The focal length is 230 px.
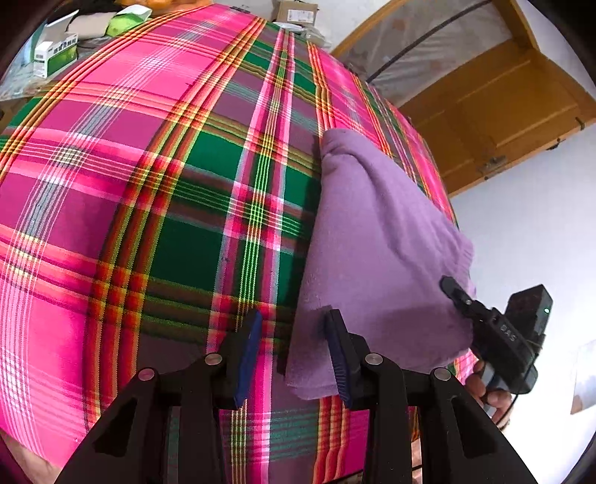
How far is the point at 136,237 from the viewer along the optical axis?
0.336ft

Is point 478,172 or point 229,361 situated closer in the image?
point 229,361

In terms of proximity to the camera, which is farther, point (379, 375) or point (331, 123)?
point (331, 123)

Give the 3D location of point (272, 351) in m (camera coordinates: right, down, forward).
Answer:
(-0.015, 0.057, 0.128)

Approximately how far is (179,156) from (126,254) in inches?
2.95

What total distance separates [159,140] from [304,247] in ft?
0.43

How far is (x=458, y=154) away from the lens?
101.5cm

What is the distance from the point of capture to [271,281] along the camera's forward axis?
0.466 ft

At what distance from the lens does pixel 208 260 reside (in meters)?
0.12

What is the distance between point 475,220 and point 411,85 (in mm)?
1205

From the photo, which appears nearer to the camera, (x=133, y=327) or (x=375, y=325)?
(x=133, y=327)

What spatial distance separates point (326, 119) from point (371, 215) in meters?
0.15

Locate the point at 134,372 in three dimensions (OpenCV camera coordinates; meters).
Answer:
(-0.080, 0.057, 0.082)

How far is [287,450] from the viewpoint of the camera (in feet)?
0.35

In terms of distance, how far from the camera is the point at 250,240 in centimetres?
14.3

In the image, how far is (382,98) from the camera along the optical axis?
1.630 ft

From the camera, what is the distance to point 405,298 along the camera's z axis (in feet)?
0.59
